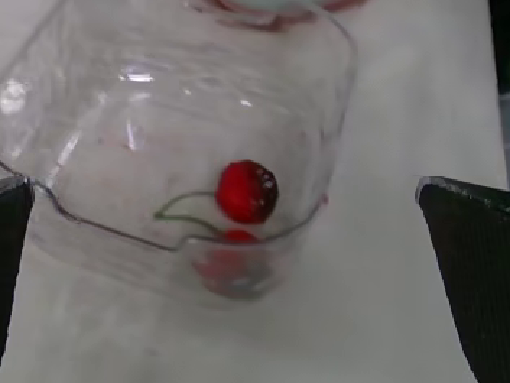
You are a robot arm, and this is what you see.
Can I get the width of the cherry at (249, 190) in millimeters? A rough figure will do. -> 30 millimetres
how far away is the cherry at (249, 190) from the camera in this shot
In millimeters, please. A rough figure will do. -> 282 millimetres
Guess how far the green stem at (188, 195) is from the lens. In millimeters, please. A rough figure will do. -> 302 millimetres
